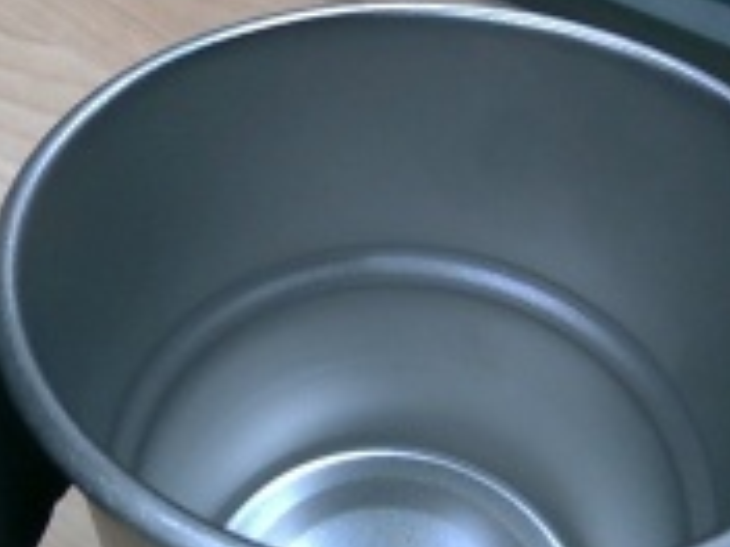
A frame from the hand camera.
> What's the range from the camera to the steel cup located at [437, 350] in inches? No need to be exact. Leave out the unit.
5
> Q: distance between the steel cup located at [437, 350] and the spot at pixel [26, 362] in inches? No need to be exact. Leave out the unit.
3
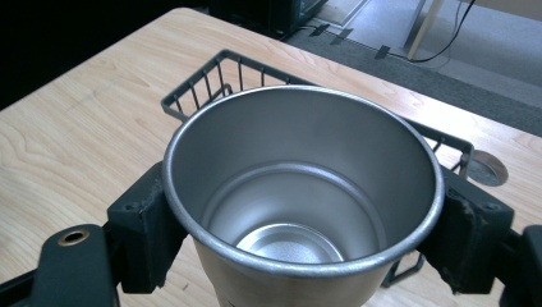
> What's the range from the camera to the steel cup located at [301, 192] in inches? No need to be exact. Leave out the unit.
5
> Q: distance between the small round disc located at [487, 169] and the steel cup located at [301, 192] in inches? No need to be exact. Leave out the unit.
13
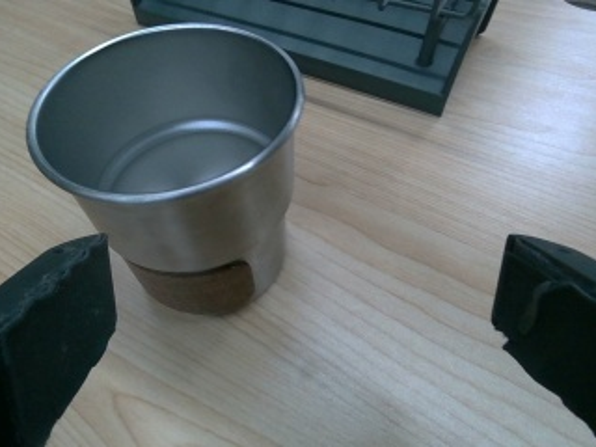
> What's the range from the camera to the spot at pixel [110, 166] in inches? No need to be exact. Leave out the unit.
6
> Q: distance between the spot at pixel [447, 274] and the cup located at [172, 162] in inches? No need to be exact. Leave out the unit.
5
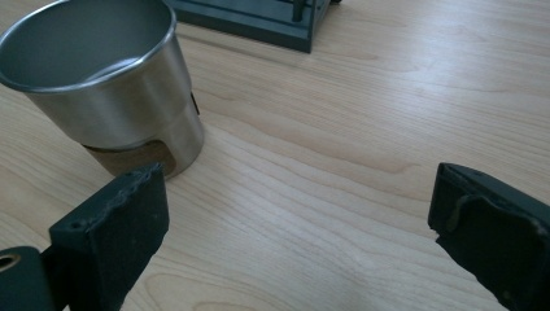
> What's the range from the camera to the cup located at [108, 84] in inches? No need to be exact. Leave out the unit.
4
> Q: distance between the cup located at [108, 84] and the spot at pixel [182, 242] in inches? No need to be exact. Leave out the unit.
4
